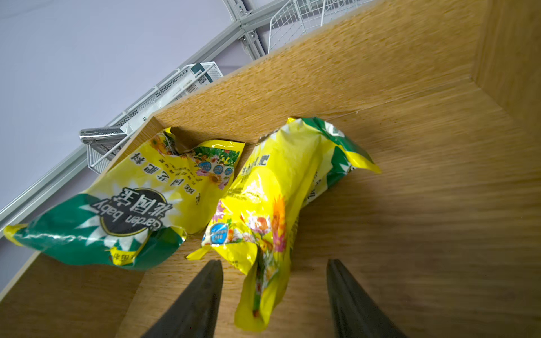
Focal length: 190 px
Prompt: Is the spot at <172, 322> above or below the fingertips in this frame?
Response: In the frame, the spot at <172, 322> is below the fingertips.

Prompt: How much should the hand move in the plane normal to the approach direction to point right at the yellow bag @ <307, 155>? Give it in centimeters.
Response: Go 1.5cm right and 4.4cm up.

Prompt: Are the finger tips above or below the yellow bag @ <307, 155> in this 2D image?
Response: The finger tips appear below the yellow bag @ <307, 155> in the 2D image.

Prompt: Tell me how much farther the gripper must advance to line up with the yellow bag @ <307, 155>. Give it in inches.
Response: The yellow bag @ <307, 155> is 1.5in ahead.

